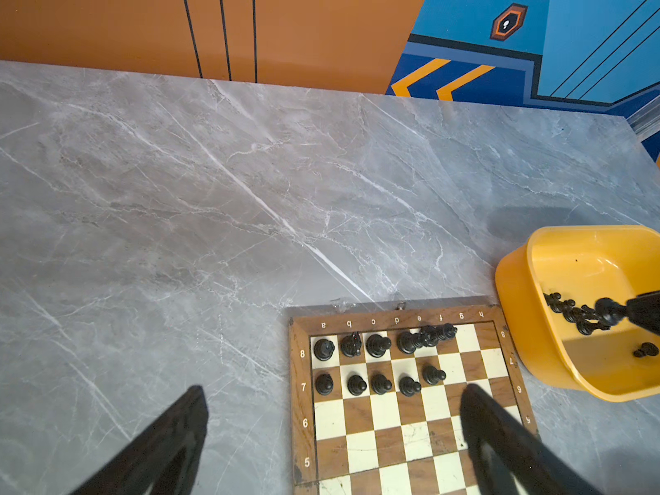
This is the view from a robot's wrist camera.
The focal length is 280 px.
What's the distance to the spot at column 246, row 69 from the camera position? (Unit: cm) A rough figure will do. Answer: 38 cm
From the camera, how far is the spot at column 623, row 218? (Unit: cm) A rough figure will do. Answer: 44 cm
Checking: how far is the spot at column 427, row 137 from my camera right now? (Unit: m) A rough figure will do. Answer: 0.41 m
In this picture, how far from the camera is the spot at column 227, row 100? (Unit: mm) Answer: 361 mm
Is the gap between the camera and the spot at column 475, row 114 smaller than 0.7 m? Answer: Yep
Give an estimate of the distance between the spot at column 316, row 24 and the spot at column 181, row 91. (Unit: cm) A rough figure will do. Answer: 19 cm
